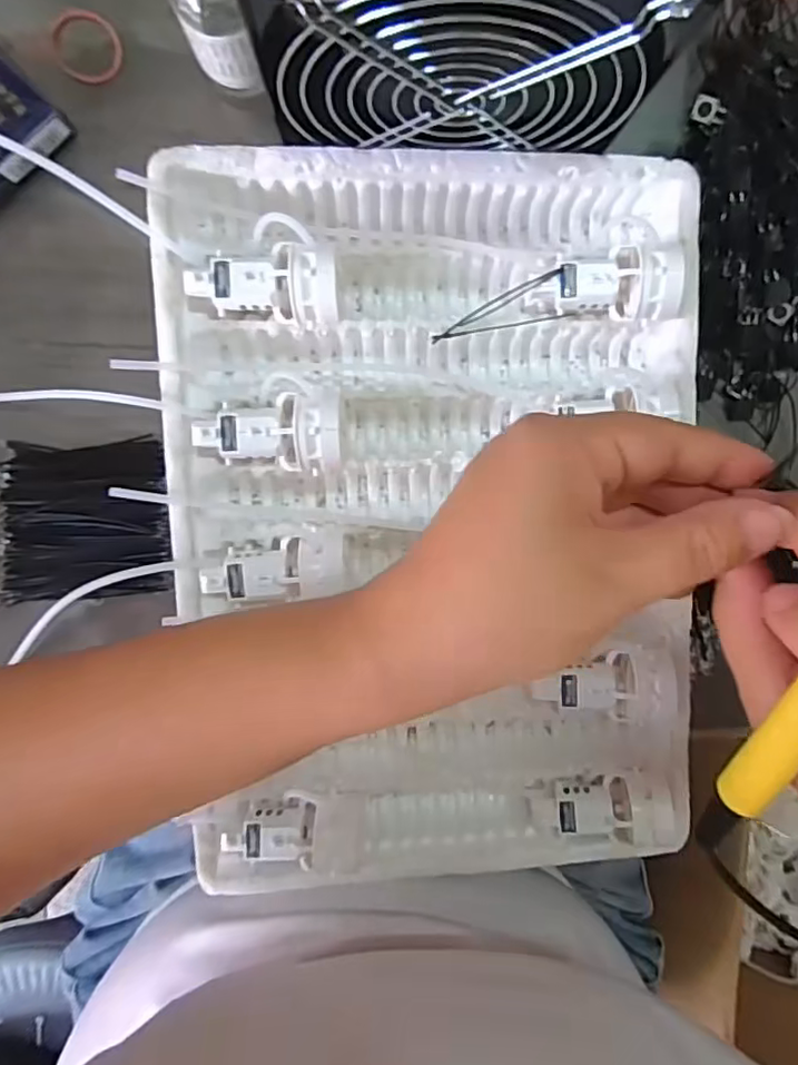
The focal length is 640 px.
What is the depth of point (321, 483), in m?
0.288
